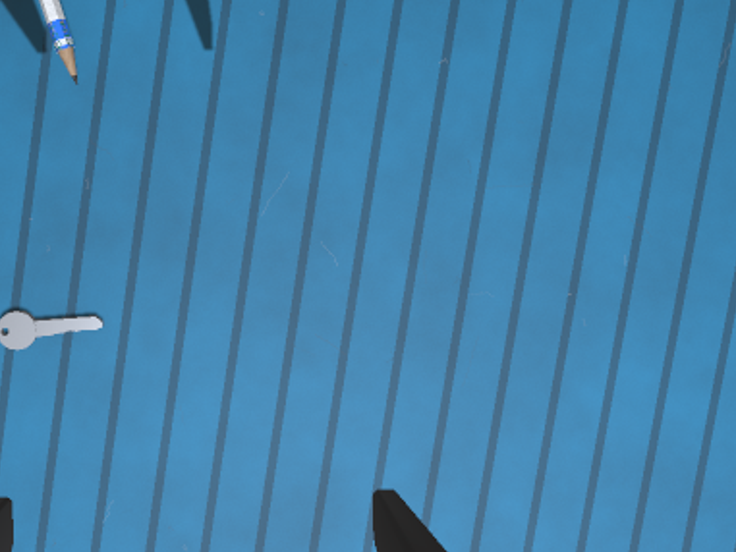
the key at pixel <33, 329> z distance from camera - 322 millimetres
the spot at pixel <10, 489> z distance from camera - 336 millimetres
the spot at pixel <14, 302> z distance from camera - 321 millimetres
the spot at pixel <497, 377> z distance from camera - 374 millimetres
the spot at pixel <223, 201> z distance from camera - 333 millimetres
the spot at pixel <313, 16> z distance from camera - 327 millimetres
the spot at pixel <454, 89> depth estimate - 346 millimetres
